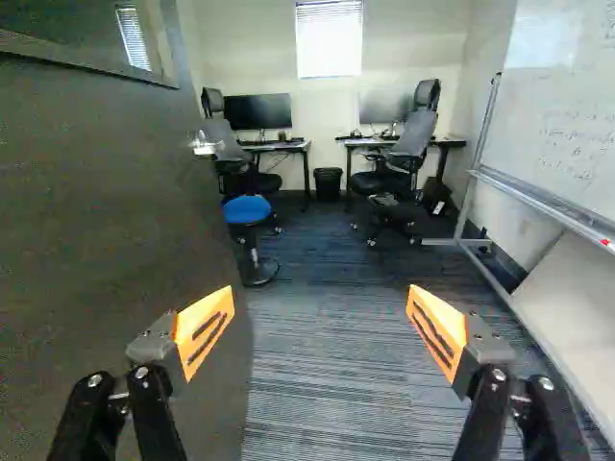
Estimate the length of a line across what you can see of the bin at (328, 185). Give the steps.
Physical size: about 43.0 cm
Edge pixels: (328, 167), (328, 201)
Apparent size = 201 - 167 = 34 px
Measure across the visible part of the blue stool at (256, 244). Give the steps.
Physical size: about 60.9 cm
Edge pixels: (243, 195), (267, 282)
Apparent size = sqrt((267 - 243)^2 + (282 - 195)^2) = 90 px
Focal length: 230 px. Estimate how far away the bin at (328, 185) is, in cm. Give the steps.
Depth = focal length * physical size / apparent size = 230 * 43.0 / 34 = 290.9 cm
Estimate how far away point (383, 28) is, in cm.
235.7
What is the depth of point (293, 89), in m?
2.721
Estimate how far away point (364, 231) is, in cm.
226.2
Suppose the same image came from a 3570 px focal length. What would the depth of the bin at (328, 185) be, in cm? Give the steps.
Depth = focal length * physical size / apparent size = 3570 * 43.0 / 34 = 4515.0 cm
